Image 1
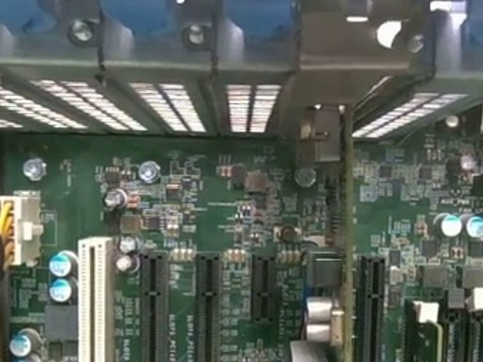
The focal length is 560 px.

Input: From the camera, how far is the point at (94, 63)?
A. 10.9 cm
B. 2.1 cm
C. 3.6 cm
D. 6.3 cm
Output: A
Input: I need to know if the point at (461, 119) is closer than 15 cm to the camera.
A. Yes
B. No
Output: B
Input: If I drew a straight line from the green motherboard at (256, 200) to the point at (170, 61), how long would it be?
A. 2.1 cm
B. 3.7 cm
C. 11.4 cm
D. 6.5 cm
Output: C
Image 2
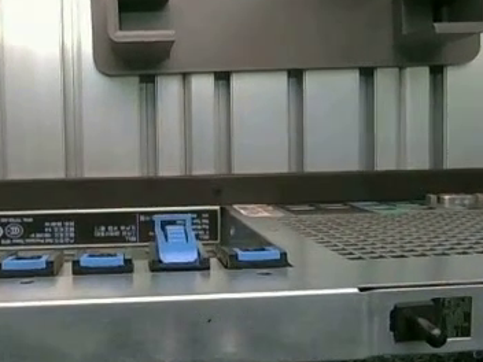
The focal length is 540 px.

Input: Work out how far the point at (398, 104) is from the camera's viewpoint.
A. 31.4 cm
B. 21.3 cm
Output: A
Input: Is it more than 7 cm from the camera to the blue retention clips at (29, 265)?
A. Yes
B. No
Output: A
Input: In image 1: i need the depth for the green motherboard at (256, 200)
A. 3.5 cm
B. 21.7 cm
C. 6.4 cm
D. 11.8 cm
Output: B
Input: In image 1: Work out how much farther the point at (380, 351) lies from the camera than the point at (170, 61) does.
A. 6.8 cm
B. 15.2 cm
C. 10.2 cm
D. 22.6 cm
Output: C
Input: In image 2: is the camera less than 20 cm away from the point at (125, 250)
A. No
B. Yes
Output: A
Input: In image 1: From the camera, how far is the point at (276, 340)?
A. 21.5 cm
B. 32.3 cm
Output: A
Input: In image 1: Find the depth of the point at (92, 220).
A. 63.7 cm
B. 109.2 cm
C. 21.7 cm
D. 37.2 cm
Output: C
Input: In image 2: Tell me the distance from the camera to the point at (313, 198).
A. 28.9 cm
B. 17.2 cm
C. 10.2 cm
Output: A
